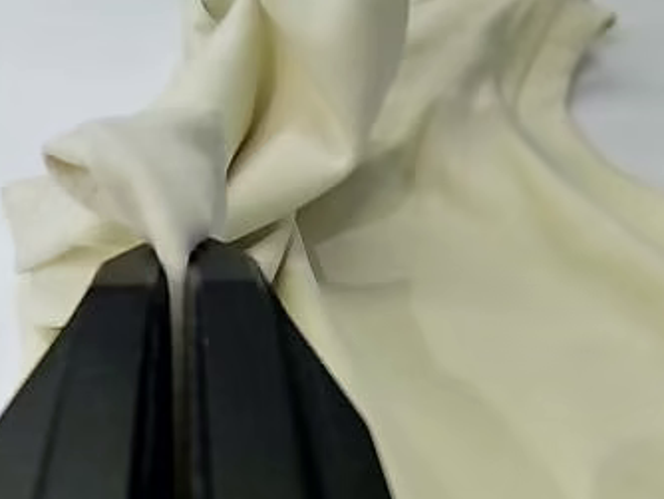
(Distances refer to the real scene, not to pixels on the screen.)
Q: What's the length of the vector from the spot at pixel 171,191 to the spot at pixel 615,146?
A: Around 19.2 centimeters, point to point.
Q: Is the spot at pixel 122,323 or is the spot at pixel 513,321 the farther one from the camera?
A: The spot at pixel 513,321, by depth.
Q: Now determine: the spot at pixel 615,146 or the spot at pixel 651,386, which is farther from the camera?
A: It would be the spot at pixel 615,146.
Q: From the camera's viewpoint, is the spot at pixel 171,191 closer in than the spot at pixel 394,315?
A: Yes.
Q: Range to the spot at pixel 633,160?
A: I'd estimate 22.9 centimeters.
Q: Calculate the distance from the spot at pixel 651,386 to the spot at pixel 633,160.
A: 8.7 centimeters or so.
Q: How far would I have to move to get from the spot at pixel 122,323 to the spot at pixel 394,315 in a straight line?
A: Just about 14.2 centimeters.
